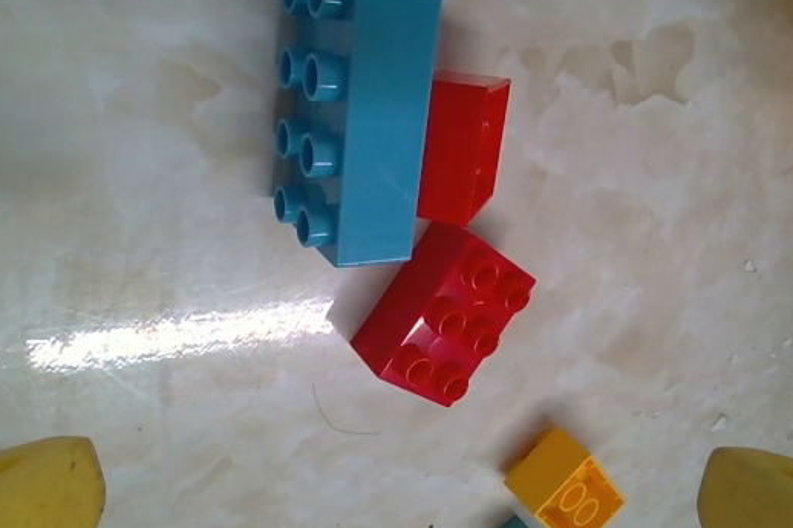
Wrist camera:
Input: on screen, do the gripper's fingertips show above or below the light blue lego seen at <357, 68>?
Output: below
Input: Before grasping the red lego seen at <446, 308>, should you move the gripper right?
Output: yes
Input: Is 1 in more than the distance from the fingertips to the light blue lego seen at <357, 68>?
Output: no
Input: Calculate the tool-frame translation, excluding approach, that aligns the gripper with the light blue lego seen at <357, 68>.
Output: left by 0.9 cm / up by 5.3 cm
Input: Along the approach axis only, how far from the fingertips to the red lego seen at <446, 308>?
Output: about 7.3 cm
